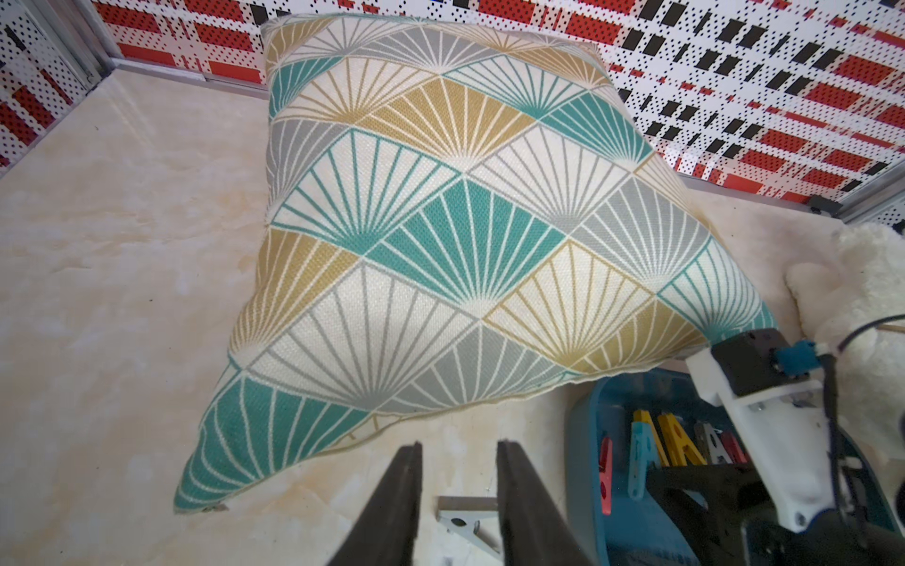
The gripper's vertical error to the patterned pillow @ [491, 254], expressed in its own frame, is 0.017 m up.
Compared with the fingertips, the patterned pillow @ [491, 254] sits off to the side by 0.021 m right.
By my estimate, the patterned pillow @ [491, 254] is 0.186 m from the camera.
